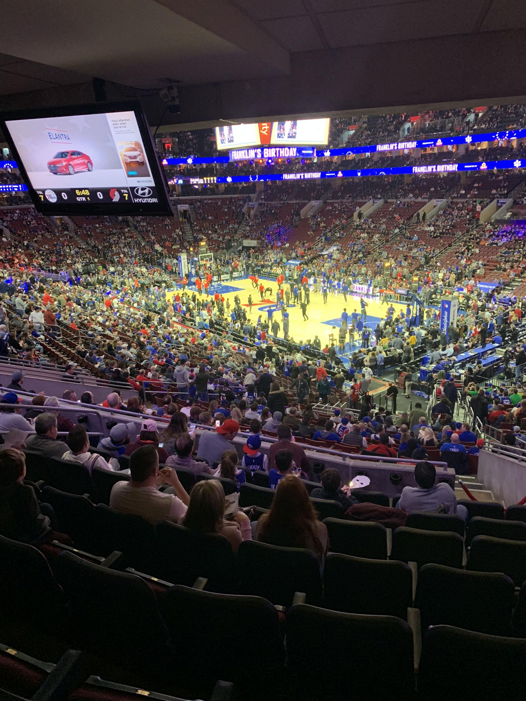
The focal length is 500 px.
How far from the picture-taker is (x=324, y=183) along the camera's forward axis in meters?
46.8

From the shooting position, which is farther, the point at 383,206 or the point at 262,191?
the point at 262,191

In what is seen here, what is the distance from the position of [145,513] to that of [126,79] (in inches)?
152

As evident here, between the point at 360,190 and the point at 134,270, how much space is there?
869 inches

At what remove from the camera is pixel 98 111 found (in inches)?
174

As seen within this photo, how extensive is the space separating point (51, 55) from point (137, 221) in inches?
1830

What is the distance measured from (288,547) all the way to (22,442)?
3291 millimetres

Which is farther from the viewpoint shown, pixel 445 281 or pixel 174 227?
pixel 174 227

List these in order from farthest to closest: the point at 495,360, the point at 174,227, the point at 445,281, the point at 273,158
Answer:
the point at 174,227 > the point at 273,158 > the point at 445,281 > the point at 495,360

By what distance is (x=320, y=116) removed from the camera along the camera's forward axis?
468 cm

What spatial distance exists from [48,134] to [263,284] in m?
29.7

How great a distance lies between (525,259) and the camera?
2656 centimetres

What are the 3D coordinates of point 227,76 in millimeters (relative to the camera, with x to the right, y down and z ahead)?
(-323, -2496, 4547)

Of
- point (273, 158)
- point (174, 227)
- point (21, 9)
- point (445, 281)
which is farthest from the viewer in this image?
point (174, 227)

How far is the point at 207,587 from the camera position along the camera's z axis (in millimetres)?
2727

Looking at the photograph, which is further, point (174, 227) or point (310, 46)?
point (174, 227)

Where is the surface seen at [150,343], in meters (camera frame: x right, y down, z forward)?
(-3.62, -0.24, 16.02)

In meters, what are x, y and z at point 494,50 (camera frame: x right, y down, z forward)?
(1.78, -2.30, 3.83)

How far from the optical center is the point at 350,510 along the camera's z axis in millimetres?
3936

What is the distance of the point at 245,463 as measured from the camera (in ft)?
18.6

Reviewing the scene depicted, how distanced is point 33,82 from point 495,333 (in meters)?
16.3

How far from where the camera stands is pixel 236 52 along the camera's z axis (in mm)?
3730

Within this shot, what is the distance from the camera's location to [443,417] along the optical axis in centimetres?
970
